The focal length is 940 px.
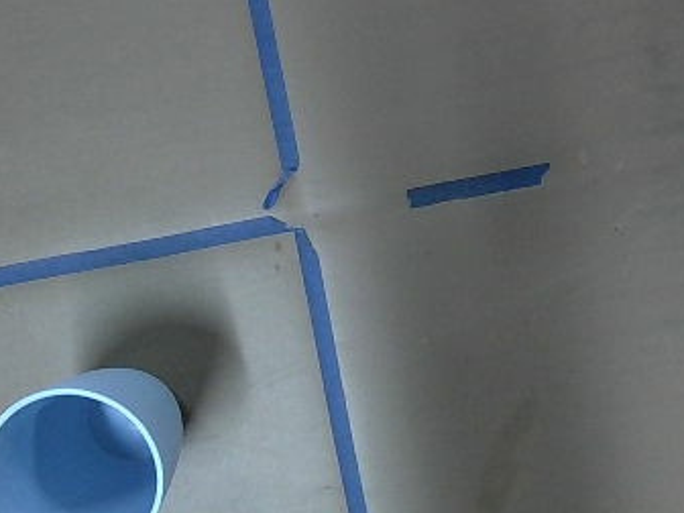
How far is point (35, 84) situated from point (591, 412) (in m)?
0.336

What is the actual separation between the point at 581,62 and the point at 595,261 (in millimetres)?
102

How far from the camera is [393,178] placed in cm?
48.9

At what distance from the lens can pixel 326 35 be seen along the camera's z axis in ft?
1.587

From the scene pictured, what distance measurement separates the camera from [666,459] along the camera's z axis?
0.498m

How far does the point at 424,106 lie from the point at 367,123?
0.099ft

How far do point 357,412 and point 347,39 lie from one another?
194mm

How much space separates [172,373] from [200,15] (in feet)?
0.609

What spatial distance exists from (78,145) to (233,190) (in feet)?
0.270

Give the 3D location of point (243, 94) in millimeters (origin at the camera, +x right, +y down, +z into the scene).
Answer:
(-50, -82, 488)

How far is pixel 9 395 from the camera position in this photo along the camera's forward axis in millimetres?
506

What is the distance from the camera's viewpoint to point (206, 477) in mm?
507

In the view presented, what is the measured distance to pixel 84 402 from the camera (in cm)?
50.3

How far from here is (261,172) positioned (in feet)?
1.611

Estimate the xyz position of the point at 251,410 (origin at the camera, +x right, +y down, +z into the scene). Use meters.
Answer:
(-0.049, 0.083, 0.503)

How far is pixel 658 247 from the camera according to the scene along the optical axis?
0.488 meters

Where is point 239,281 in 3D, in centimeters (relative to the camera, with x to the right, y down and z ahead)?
(-5.4, 1.4, 49.7)

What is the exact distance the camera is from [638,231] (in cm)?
48.8
